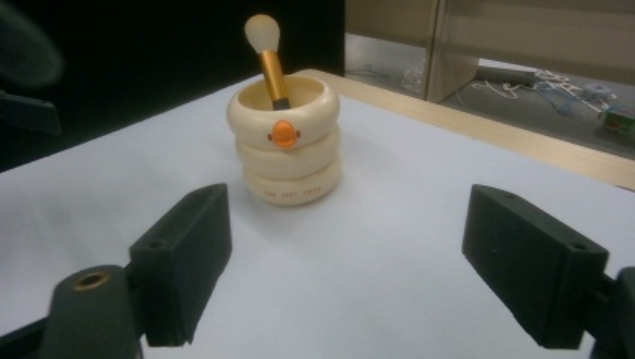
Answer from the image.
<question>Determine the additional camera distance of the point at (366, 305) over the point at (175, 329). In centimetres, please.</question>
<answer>approximately 17.0 cm</answer>
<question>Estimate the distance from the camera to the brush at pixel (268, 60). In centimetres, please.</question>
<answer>approximately 30.7 cm</answer>
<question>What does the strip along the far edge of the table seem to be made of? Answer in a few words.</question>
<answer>Light-coloured wood</answer>
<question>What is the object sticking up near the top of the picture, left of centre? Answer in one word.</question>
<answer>Brush</answer>
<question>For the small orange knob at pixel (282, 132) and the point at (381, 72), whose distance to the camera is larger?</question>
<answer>the point at (381, 72)</answer>
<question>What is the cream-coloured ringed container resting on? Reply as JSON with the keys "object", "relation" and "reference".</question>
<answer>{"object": "cream-coloured ringed container", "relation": "on", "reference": "white tabletop"}</answer>
